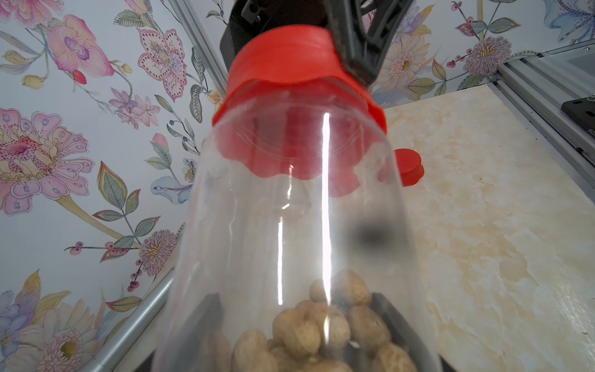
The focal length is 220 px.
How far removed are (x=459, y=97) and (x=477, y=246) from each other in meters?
0.378

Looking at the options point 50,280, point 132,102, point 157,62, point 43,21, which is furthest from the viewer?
point 157,62

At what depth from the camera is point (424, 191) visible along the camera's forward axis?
0.379m

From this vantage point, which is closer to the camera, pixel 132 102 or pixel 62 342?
pixel 62 342

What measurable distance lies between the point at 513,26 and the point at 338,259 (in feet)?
2.443

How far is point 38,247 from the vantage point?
1.047 feet

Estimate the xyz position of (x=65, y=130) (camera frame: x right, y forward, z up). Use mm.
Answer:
(-382, 360, 86)

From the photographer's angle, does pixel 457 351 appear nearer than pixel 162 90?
Yes

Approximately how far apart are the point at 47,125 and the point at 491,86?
0.880 meters

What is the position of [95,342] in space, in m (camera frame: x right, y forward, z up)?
(-0.331, 0.366, -0.240)

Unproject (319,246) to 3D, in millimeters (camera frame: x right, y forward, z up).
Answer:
(5, 48, -12)

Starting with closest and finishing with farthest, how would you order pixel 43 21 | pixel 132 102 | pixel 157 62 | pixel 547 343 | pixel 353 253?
pixel 353 253
pixel 547 343
pixel 43 21
pixel 132 102
pixel 157 62

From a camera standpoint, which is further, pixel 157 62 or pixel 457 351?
pixel 157 62

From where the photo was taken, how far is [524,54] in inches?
20.58

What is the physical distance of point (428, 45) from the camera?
21.61 inches

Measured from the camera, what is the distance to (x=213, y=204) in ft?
0.189

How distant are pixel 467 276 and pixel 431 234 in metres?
0.065

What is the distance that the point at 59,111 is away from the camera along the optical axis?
0.355 metres

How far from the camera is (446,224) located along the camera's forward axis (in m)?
0.327

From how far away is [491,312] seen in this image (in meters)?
0.244

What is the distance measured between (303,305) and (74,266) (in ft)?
1.575

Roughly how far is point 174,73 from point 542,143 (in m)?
0.784

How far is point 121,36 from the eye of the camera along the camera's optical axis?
456 mm
